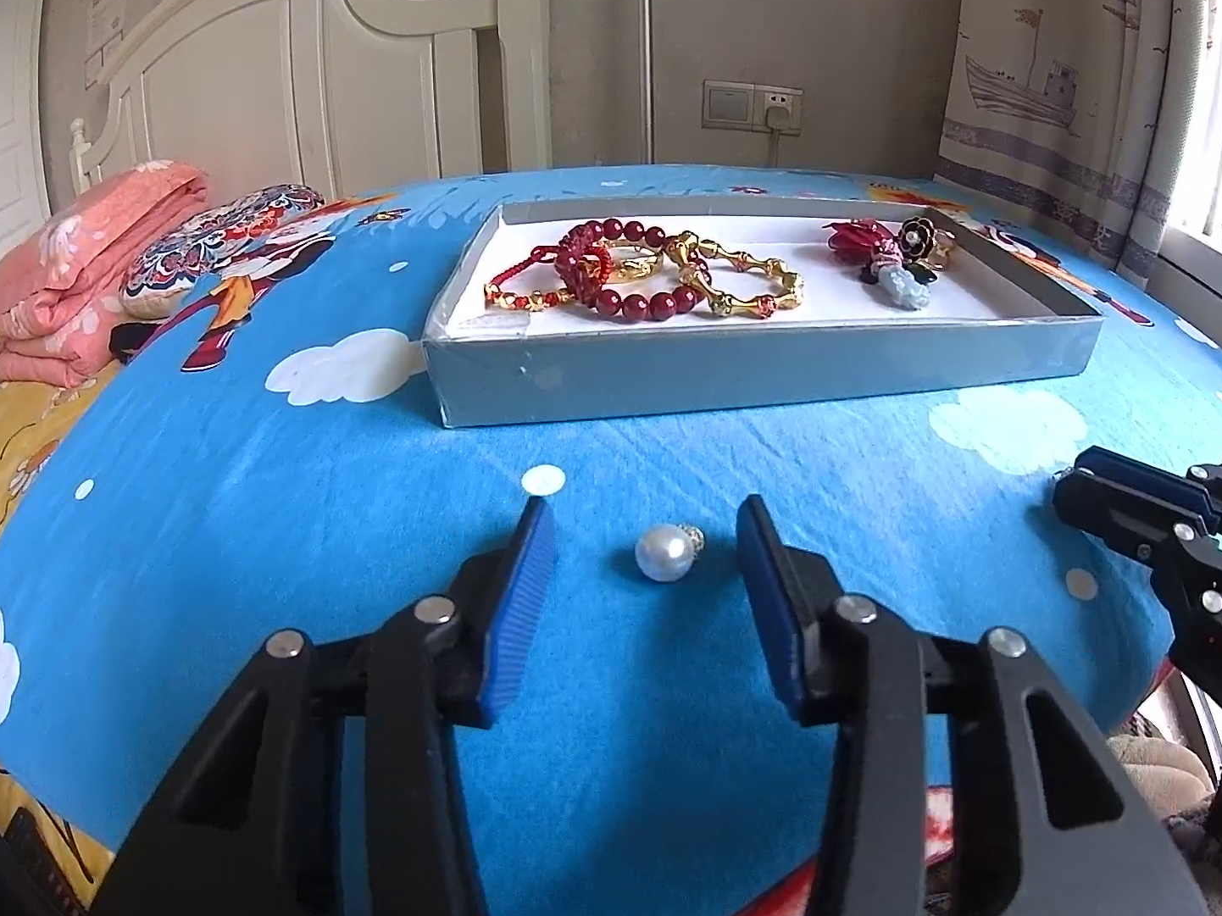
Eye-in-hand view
Prompt: If each half of the frame held a separate inventory, which half's inventory, right or left, would be missing the white headboard @ (325, 53)?
Response: right

Prompt: If the white headboard @ (325, 53) were pushed to the left in the image, would it end up nearer the photo's centre?
Response: no

Prompt: After a quarter turn to the right, which edge would the patterned pillow @ (217, 240) be closer to, the top or bottom?
Response: top

